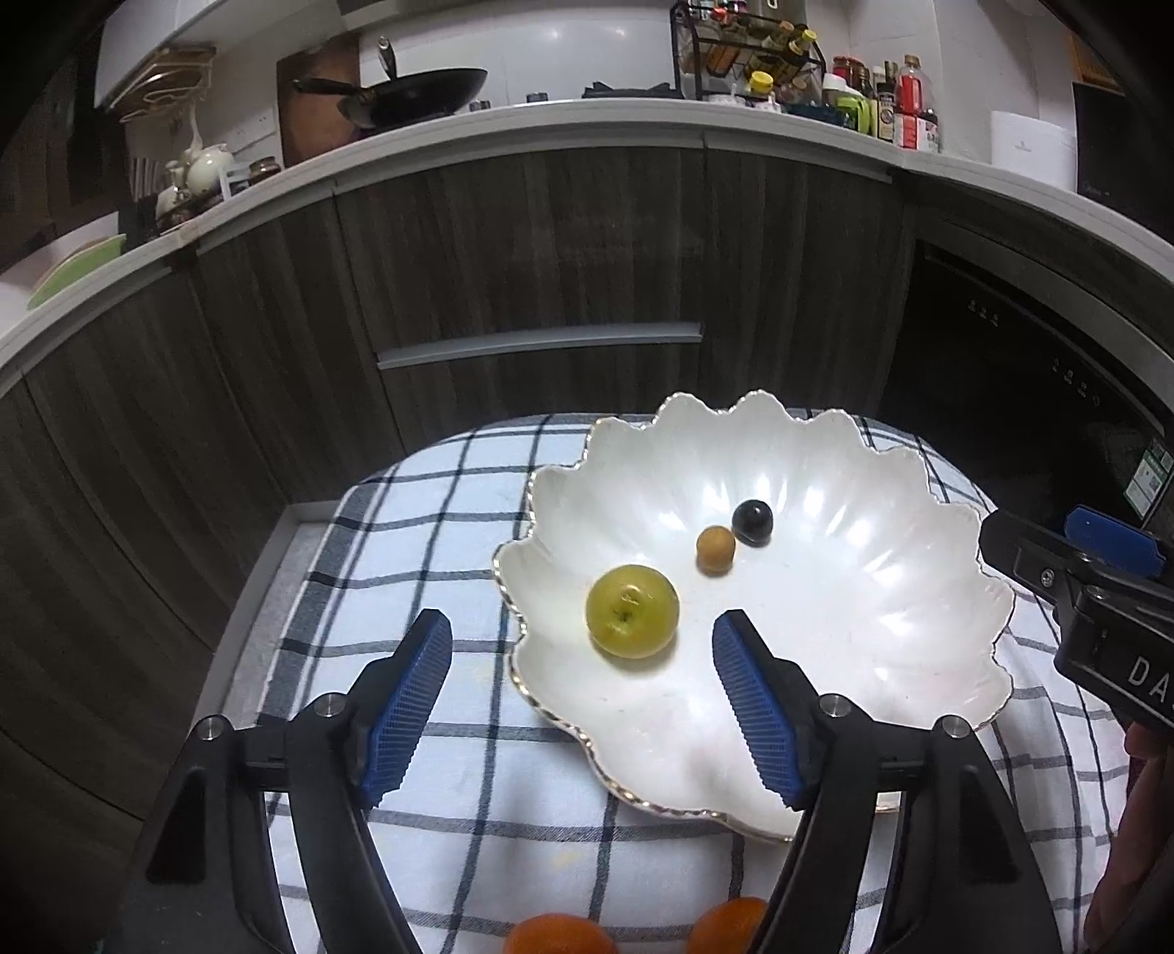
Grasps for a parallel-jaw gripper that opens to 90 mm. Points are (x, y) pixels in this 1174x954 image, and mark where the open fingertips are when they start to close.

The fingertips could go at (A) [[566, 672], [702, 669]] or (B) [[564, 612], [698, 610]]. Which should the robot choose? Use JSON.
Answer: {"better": "B", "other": "slips"}

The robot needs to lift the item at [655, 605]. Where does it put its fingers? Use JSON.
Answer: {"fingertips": [[566, 625], [694, 618]]}

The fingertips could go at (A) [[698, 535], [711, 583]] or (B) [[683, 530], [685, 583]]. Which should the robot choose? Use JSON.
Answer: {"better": "A", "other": "slips"}

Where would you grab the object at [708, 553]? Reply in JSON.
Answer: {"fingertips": [[659, 556], [766, 562]]}

